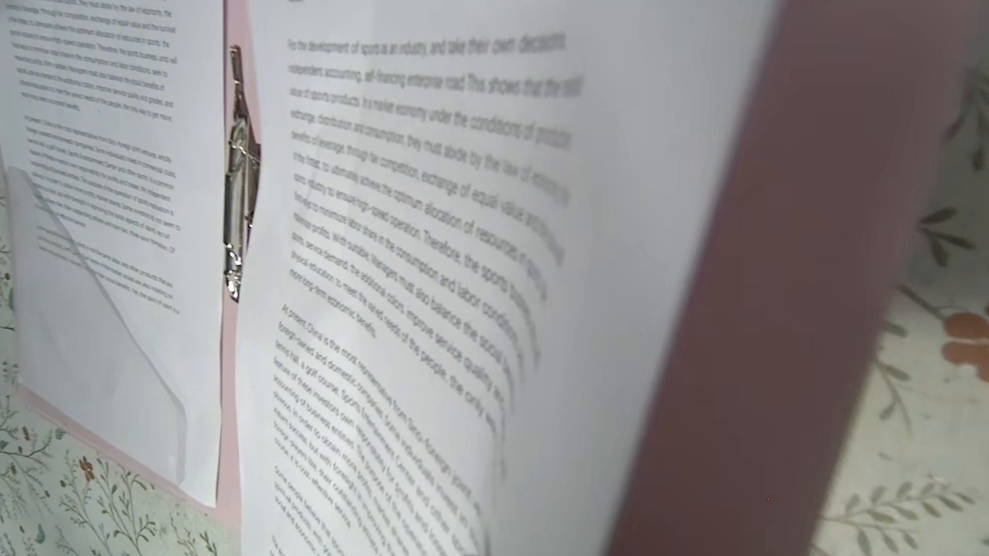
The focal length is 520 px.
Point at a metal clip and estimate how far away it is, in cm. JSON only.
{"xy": [244, 151], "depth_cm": 23.6}
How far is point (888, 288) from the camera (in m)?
0.134
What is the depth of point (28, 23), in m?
0.319
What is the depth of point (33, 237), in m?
0.366
